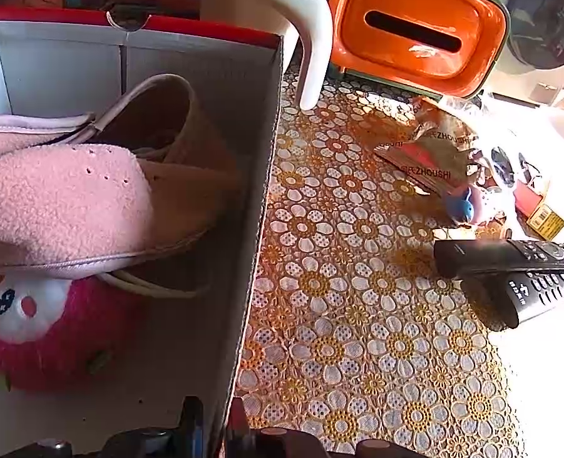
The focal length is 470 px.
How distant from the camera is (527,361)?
0.29 meters

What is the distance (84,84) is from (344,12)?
243 millimetres

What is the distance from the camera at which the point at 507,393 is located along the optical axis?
0.892ft

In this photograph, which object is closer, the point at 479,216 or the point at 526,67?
the point at 479,216

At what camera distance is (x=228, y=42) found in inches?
10.74

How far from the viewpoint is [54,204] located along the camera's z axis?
162 mm

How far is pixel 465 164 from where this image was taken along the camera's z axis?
37.4 cm

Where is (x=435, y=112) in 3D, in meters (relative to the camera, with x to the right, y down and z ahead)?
(0.139, -0.106, 0.396)

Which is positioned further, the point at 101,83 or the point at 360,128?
the point at 360,128

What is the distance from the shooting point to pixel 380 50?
0.43 meters

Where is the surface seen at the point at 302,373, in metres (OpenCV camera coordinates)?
(0.012, 0.079, 0.250)

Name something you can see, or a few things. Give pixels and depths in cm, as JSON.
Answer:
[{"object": "plush toy", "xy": [41, 330], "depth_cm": 16.3}, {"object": "pink shoe", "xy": [29, 199], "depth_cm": 15.4}]

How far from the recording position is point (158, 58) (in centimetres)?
27.9

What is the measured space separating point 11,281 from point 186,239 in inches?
3.36

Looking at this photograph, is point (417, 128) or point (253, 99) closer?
point (253, 99)

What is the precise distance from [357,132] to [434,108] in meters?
0.08

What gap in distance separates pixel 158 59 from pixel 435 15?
26.9 cm

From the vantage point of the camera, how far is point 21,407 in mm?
183
